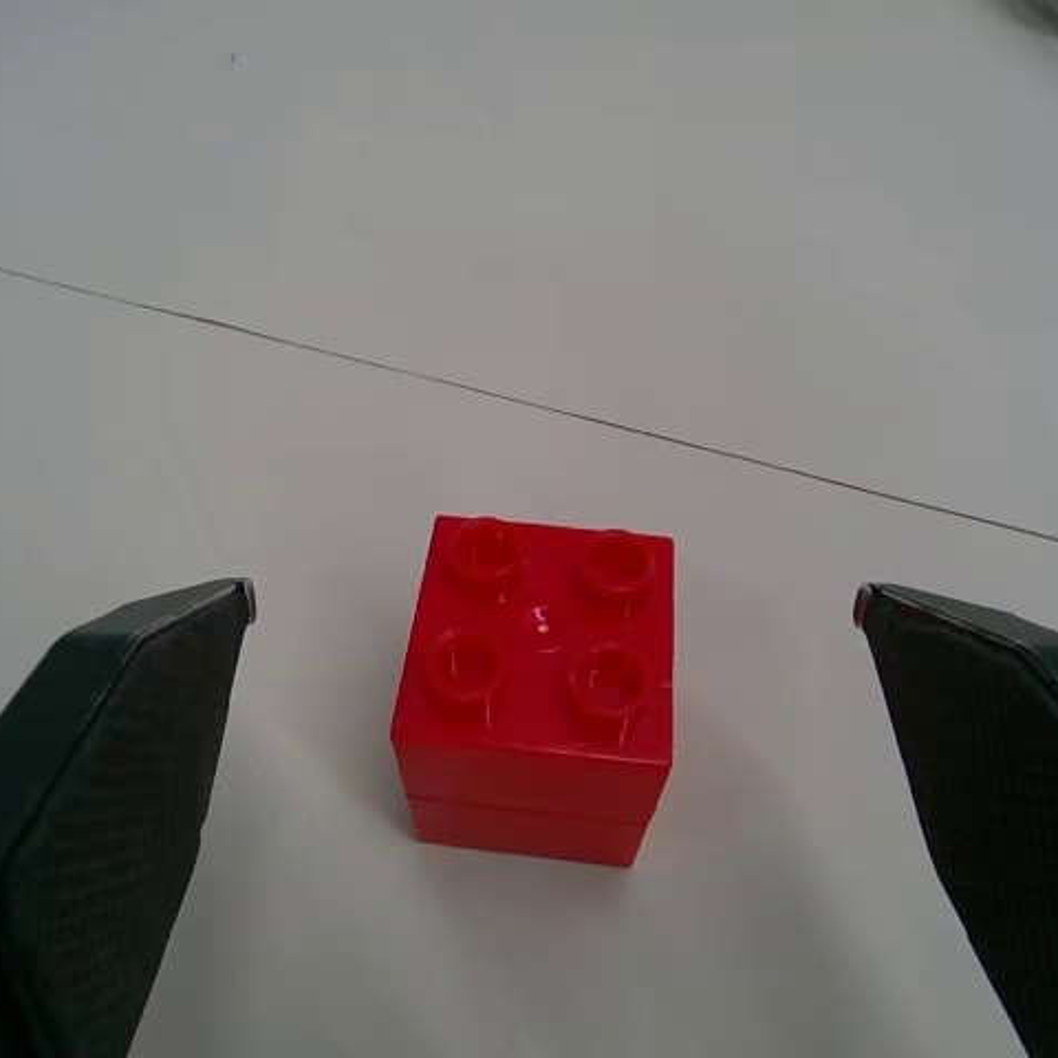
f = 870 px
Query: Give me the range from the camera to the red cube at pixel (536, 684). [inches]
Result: That's 4.0in.
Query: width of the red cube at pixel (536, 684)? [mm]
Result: About 31mm across.
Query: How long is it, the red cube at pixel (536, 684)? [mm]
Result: close to 45mm
